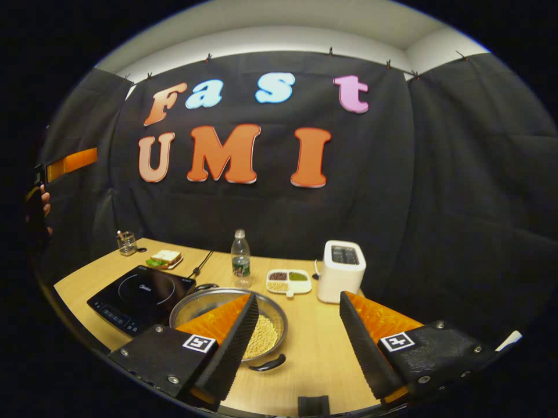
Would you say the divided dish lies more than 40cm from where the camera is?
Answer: yes
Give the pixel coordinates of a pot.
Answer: column 263, row 338
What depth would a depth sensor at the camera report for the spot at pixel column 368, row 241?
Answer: 84.1cm
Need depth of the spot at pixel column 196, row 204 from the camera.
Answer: 86.3cm
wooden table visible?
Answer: yes
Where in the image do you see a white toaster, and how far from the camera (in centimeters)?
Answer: column 341, row 271, 41.9cm
